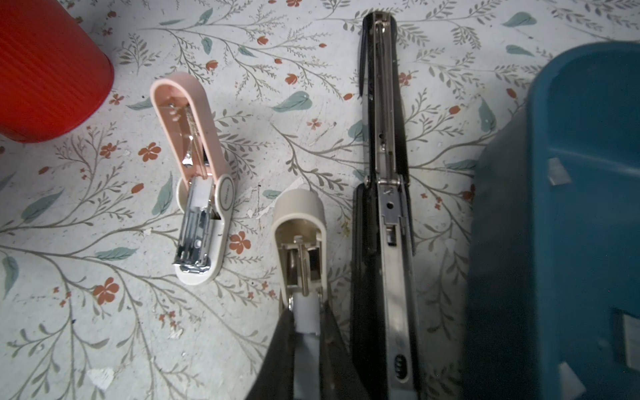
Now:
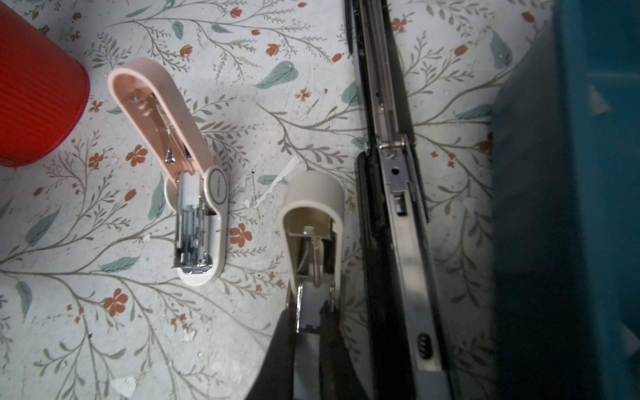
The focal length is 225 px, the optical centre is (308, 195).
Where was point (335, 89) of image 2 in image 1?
[343, 124]
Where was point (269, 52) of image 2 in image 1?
[288, 81]
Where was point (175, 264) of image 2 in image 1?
[175, 261]
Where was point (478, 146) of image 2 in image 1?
[461, 194]
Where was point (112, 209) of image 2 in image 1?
[117, 199]
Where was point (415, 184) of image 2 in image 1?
[405, 219]
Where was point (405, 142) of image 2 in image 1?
[401, 181]
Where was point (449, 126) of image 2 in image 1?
[439, 173]
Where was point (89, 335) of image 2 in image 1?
[72, 321]
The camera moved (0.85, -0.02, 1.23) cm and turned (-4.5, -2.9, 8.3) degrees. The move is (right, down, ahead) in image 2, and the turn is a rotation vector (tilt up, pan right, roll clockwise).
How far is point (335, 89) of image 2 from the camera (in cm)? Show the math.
Same point in image 1: (343, 124)
Lens distortion: small, but non-square pixels can throw off triangulation
Estimated depth ≈ 16.0 cm
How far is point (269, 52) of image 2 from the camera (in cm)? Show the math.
Same point in image 1: (288, 81)
Lens distortion: small, but non-square pixels can throw off triangulation
Estimated depth ≈ 17.8 cm
